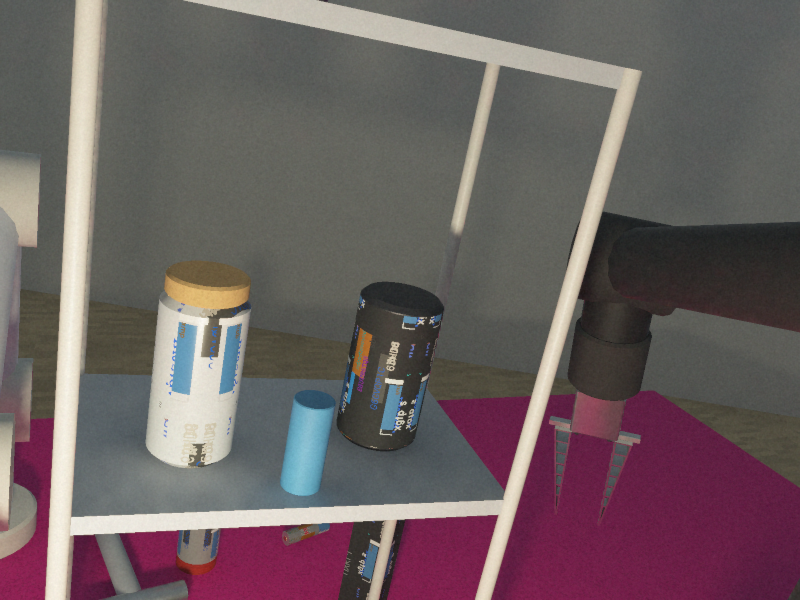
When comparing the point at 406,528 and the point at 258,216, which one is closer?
the point at 406,528

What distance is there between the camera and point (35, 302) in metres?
3.007

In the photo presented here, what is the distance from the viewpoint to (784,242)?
425 millimetres

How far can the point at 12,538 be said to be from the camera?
85.1 centimetres

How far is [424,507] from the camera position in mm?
539

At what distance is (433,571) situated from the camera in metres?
0.977

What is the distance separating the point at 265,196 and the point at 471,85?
3.023 feet

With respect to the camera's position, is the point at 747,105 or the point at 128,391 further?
the point at 747,105

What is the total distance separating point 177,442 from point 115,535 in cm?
46.2

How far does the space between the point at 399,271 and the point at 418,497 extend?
8.560ft

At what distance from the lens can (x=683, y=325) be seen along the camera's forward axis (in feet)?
10.717

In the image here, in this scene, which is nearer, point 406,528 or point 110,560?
point 110,560

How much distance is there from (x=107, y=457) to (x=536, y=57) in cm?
38.3

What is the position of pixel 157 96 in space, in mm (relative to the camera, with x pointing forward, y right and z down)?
(2872, -927, -778)

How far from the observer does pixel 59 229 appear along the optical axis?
9.937ft

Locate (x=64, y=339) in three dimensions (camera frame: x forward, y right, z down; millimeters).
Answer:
(406, -181, 21)

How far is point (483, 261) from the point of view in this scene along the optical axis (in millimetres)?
3138
